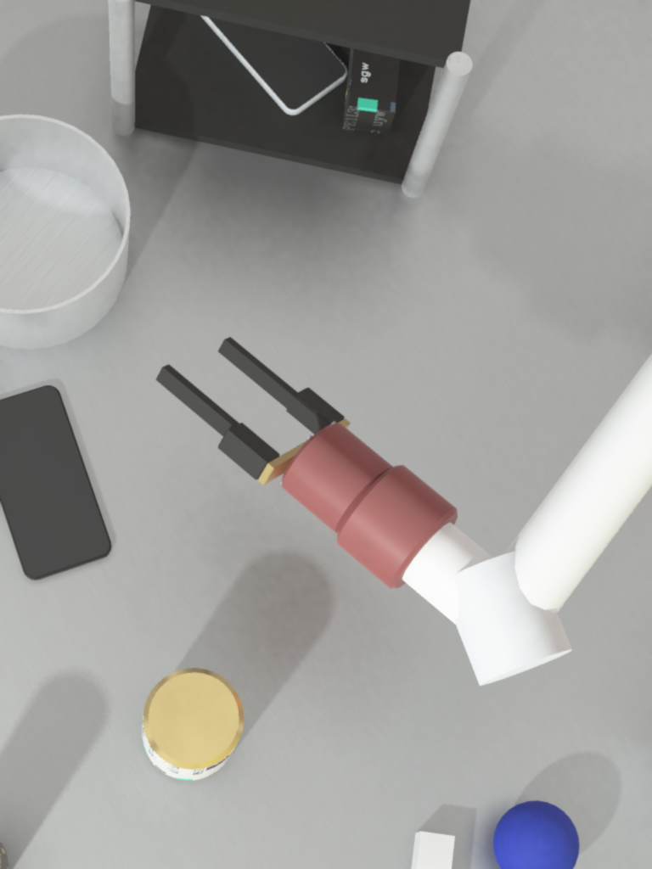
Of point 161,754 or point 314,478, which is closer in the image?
point 314,478

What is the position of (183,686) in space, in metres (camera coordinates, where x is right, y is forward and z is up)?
(-0.104, 1.276, -0.185)

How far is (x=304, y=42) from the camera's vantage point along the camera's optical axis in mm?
1527

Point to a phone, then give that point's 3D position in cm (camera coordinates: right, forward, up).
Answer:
[47, 487], at (-22.6, 140.8, -4.3)

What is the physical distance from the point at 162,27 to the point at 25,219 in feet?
0.70

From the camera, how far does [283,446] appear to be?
1.45 meters

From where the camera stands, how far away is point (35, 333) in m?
1.41

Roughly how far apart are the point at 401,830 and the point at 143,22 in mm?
731

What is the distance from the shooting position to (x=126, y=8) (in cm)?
129.8

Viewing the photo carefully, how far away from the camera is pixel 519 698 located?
1411 mm

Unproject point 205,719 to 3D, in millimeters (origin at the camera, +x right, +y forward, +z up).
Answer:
(-88, 1271, -208)

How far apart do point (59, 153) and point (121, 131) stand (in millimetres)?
72

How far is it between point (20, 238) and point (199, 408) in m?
0.35

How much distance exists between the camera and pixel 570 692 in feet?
4.65

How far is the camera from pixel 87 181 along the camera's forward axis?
58.13 inches

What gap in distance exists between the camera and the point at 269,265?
4.885 ft

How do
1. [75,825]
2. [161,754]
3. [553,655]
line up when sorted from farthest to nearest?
1. [75,825]
2. [161,754]
3. [553,655]

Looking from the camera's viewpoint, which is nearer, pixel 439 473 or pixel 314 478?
pixel 314 478
